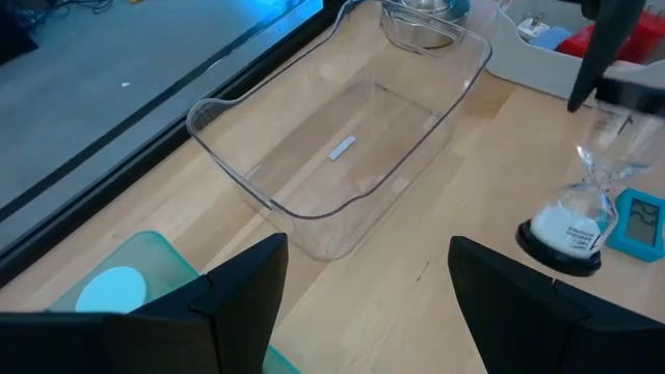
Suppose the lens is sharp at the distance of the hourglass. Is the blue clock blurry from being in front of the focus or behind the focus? Behind the focus.
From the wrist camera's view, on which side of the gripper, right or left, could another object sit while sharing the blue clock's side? Right.
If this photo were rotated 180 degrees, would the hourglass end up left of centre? Yes.
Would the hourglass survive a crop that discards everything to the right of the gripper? No.
